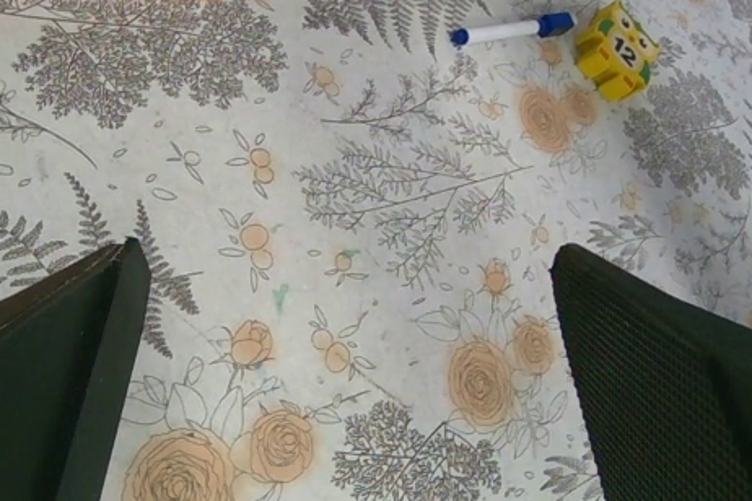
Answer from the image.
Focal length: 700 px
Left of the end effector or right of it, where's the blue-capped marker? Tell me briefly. From what I can see, right.
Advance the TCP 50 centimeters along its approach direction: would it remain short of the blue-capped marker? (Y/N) N.
